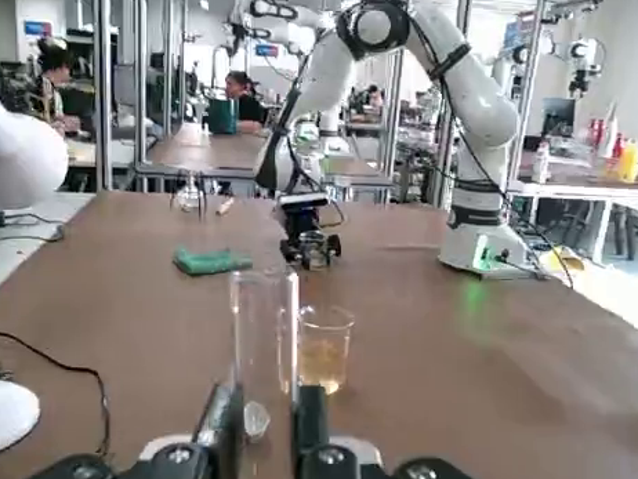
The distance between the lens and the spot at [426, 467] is 10 centimetres.
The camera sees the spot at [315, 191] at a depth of 125 centimetres.
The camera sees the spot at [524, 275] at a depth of 125 centimetres.
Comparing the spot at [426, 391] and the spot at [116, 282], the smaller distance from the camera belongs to the spot at [426, 391].
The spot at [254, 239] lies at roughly 138 centimetres from the camera.
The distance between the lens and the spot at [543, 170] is 279 centimetres.
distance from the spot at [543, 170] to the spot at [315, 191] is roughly 195 centimetres
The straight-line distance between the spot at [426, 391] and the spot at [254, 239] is 75 centimetres.
